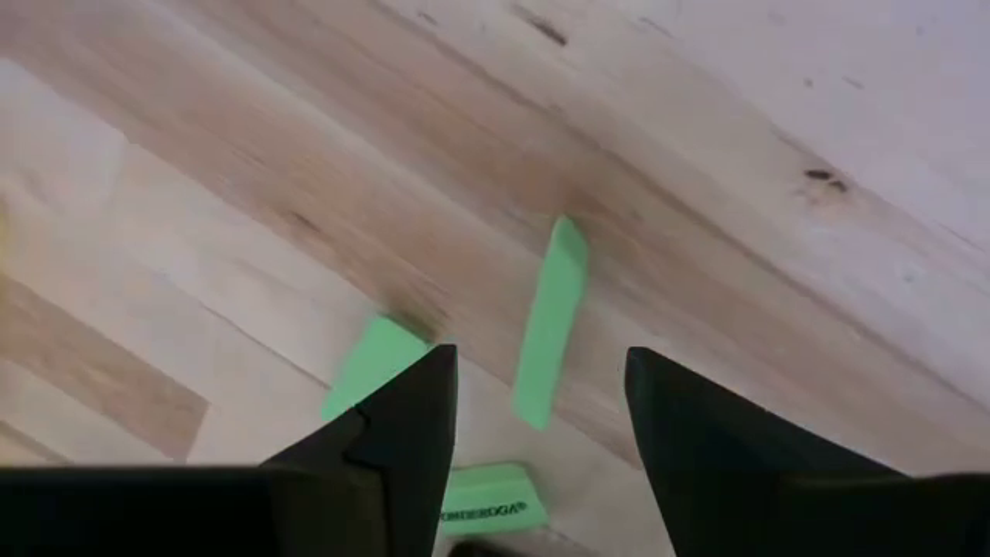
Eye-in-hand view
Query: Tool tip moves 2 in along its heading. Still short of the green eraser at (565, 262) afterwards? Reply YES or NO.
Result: NO.
